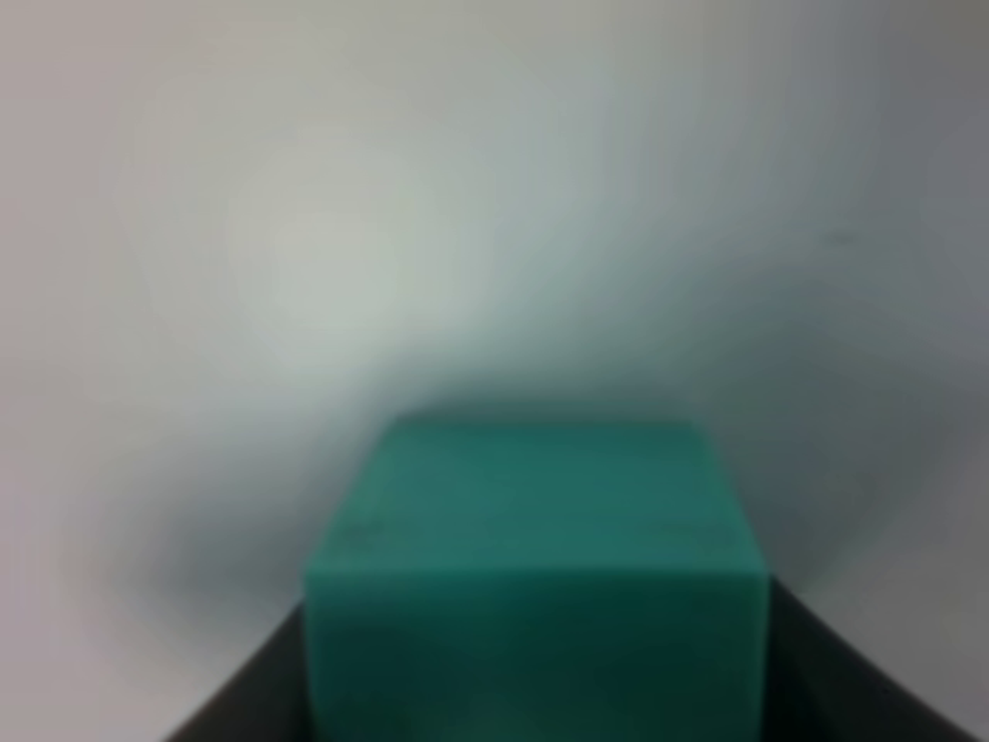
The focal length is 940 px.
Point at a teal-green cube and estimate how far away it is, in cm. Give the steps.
Pixel: (519, 583)
Edges: (305, 582), (767, 582)
Size in the image = 767 − 305 = 462 px
Actual size ≈ 4.1 cm
Distance = focal length × actual size / size in the image = 940 × 4.1 / 462 = 8.3 cm
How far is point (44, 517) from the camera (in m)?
0.130
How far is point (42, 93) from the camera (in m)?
0.116
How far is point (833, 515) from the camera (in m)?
0.122
